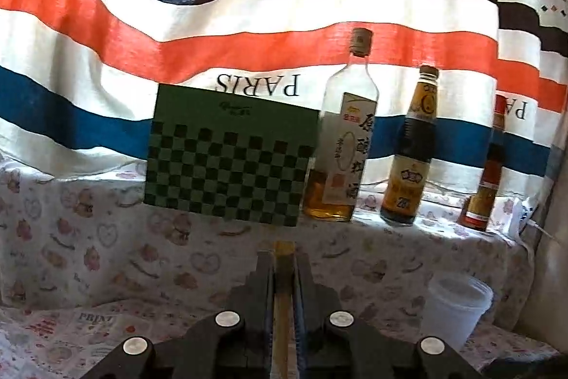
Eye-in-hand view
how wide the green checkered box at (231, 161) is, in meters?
0.174 m.
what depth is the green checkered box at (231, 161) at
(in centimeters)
30.7 cm.
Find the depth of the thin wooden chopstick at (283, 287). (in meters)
0.105 m.
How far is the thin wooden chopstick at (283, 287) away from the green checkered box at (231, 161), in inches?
8.6 in.
